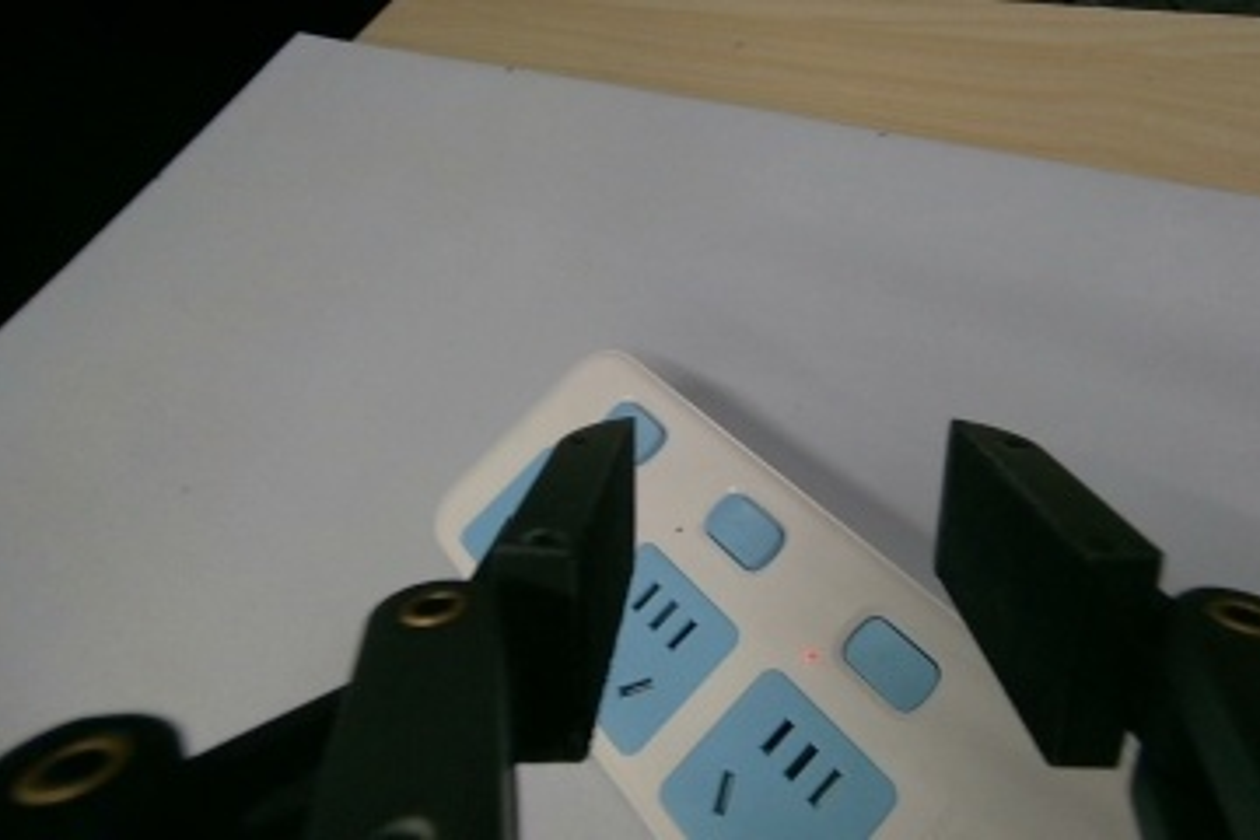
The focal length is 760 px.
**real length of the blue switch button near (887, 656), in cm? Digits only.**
2

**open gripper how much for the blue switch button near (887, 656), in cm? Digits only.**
1

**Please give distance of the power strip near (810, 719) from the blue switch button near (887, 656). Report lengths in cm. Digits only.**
2

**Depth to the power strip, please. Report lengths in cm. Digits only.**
14

